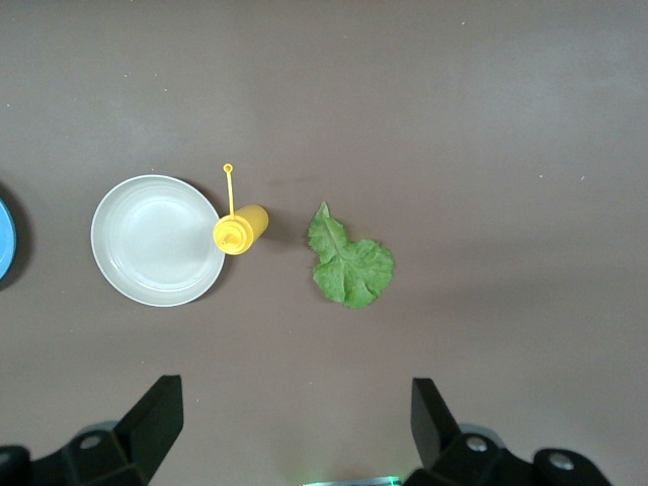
What's the distance from my viewpoint to point (543, 262)? -> 60.8 cm
What's the distance from my viewpoint to point (569, 229)? -> 59.8 cm
What's the distance from my viewpoint to point (37, 205)? -> 58.5 cm
